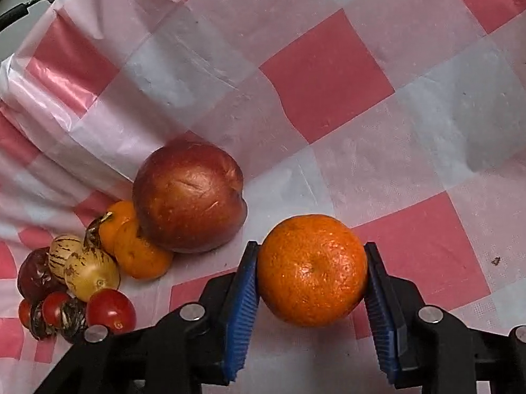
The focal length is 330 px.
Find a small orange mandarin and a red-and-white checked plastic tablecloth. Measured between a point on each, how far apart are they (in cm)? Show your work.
Small orange mandarin: at (312, 269), depth ~ 10.1 cm
Red-and-white checked plastic tablecloth: at (415, 43), depth ~ 14.3 cm
Gap in the image plane ~ 10.5 cm
Depth gap = 14.3 - 10.1 = 4.2 cm
Total distance = sqrt(gap in the image plane**2 + depth gap**2) = sqrt(10.5**2 + 4.2**2) = 11.3 cm
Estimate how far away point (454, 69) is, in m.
0.139
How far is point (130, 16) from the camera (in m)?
0.132
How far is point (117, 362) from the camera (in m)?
0.062
